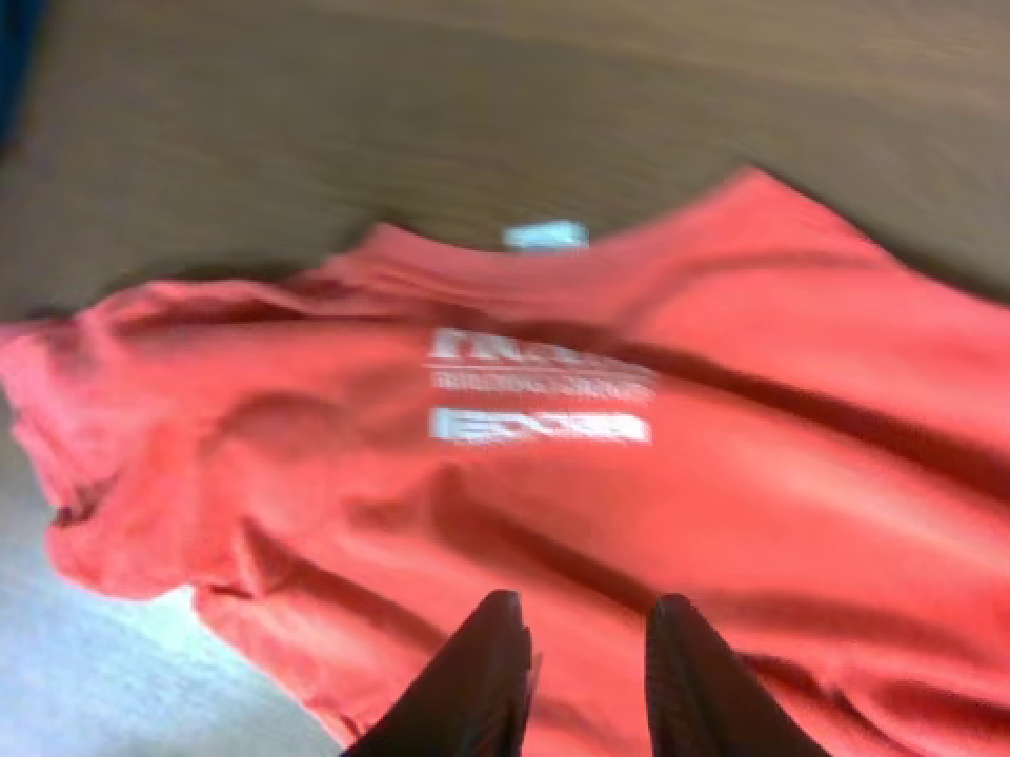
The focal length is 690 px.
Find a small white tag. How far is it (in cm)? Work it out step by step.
Position in the image: (558, 234)
Opposite edges: (506, 236), (588, 236)
Size in the image = 588 - 506 = 82 px
True size ≈ 4.0 cm
Distance from the camera = focal length × true size / size in the image = 690 × 4.0 / 82 = 33.7 cm
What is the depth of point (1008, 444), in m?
0.271
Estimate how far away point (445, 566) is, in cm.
33.9
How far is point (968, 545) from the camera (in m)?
0.279
